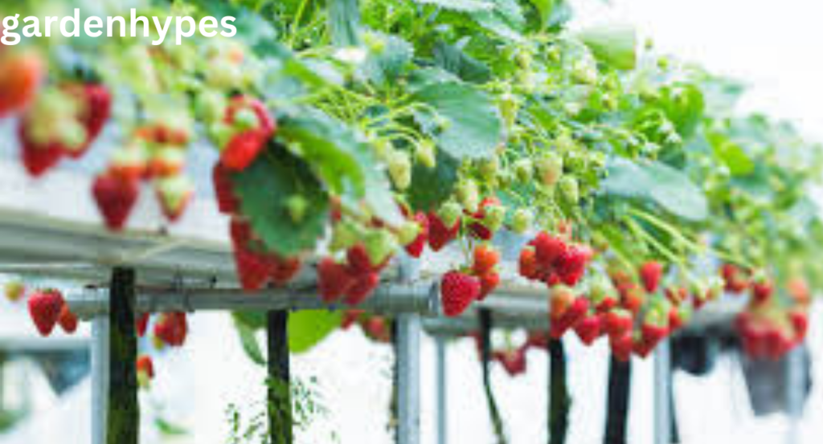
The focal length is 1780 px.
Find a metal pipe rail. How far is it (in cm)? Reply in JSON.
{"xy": [253, 300], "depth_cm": 171.6}
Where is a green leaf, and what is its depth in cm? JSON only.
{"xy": [341, 160], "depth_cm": 116.7}
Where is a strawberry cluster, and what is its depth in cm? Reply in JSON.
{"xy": [62, 124], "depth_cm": 98.3}
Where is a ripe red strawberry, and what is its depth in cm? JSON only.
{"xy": [247, 136], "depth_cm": 113.1}
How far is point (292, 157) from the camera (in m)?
1.212
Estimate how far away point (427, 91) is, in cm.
150.0
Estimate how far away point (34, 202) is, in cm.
113.3
